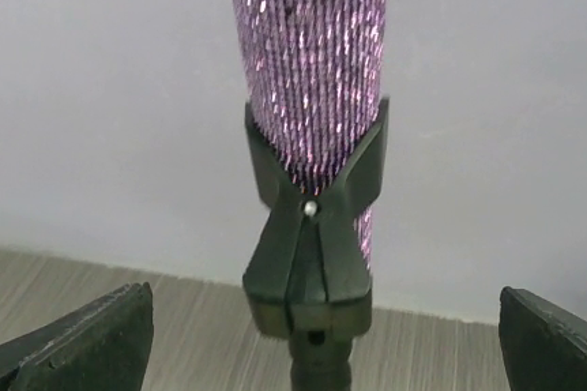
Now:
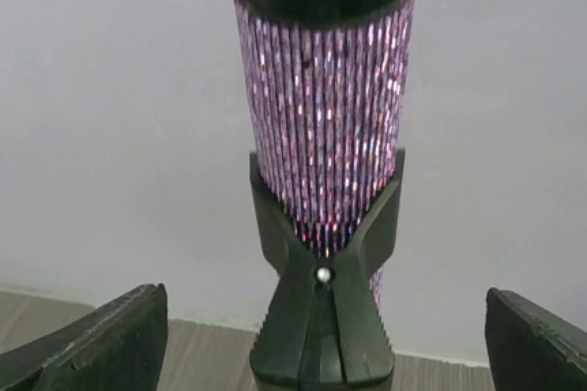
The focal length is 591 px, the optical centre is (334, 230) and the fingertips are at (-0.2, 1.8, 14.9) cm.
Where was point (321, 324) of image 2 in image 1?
[307, 252]
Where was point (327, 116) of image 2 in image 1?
[310, 60]
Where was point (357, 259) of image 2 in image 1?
[342, 196]
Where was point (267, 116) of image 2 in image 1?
[257, 62]
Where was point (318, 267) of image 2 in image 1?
[305, 201]
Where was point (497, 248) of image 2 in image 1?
[488, 208]
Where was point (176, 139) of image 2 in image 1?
[180, 101]
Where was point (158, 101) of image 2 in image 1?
[162, 64]
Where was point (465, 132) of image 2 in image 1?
[457, 93]
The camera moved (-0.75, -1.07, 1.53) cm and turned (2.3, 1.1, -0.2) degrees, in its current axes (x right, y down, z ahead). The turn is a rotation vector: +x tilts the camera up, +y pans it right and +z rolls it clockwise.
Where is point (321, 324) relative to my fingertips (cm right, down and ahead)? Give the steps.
Match in image 1: (307, 252)
Lens distortion: small
Without the rotation = (307, 252) rotated by (-2.3, -1.1, 0.2) degrees = (295, 276)
Shift in y = 276 - 324 = -48 px
Pixels from centre = 276 - 230 = 46 px
Depth = (focal length * move down - pixels from centre * move ahead) / shift = (591 * (-1.07) - 46 * 1.53) / (-48) = (-632.37 - 70.38) / (-48) = -702.75 / (-48) = 14.6 cm
Right of the camera = (x - centre x) * depth / focal length = (321 - 334) * 14.6 / 591 = -0.3 cm
Down from the camera = (y - centre y) * depth / focal length = (324 - 230) * 14.6 / 591 = 2.3 cm
From the fingertips = (right, down, depth) - fingertips = (-0.3, 2.3, 14.6) - (-0.2, 1.8, 14.9) = (-0.1, 0.5, -0.3) cm
Would the fingertips close on that exact spot? yes
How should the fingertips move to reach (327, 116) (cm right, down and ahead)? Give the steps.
Match in image 1: (310, 60)
Lens distortion: small
Without the rotation = (310, 60) rotated by (-2.3, -1.1, 0.2) degrees = (299, 85)
Shift in y = 85 - 116 = -31 px
Pixels from centre = 85 - 230 = -145 px
Depth = (focal length * move down - pixels from centre * move ahead) / shift = (591 * (-1.07) - (-145) * 1.53) / (-31) = (-632.37 - (-221.85)) / (-31) = -410.52 / (-31) = 13.2 cm
Right of the camera = (x - centre x) * depth / focal length = (327 - 334) * 13.2 / 591 = -0.2 cm
Down from the camera = (y - centre y) * depth / focal length = (116 - 230) * 13.2 / 591 = -2.5 cm
From the fingertips = (right, down, depth) - fingertips = (-0.2, -2.5, 13.2) - (-0.2, 1.8, 14.9) = (0.0, -4.3, -1.7) cm
Would the fingertips close on that exact spot? no
